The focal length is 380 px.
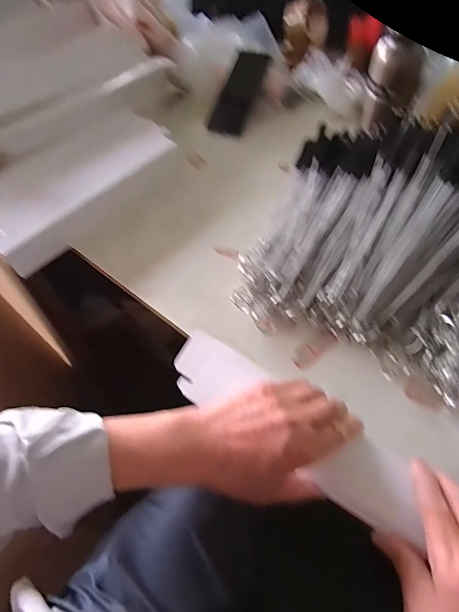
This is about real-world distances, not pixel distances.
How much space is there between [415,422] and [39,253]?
1.682 feet

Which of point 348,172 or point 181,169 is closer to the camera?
point 348,172

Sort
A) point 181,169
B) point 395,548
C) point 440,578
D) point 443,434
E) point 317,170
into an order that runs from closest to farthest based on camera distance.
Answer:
1. point 440,578
2. point 395,548
3. point 443,434
4. point 317,170
5. point 181,169

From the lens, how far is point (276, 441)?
0.961ft

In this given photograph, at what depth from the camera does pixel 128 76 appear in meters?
0.657

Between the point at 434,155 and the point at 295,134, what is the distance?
27.4cm

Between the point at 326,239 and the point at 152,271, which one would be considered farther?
the point at 152,271

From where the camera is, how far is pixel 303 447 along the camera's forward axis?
29.8 centimetres

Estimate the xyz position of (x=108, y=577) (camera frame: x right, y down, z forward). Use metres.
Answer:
(-0.133, 0.298, 0.412)

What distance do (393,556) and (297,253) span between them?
0.316 m

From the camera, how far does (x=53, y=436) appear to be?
0.909ft

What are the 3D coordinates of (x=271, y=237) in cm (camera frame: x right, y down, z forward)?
(5.6, -9.2, 50.0)

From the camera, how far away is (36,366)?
0.939 metres

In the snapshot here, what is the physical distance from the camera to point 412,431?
1.257 feet

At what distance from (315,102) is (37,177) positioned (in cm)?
49.9

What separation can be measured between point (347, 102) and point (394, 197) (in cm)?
29.9

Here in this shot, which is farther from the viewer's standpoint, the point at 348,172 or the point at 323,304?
the point at 348,172

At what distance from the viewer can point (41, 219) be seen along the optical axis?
526mm

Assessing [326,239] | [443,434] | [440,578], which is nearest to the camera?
[440,578]

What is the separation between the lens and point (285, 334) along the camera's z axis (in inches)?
18.04

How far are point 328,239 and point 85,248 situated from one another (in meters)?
0.340

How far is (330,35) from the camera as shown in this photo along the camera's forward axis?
84.8 cm

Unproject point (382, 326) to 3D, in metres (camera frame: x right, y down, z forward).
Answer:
(0.172, 0.024, 0.421)
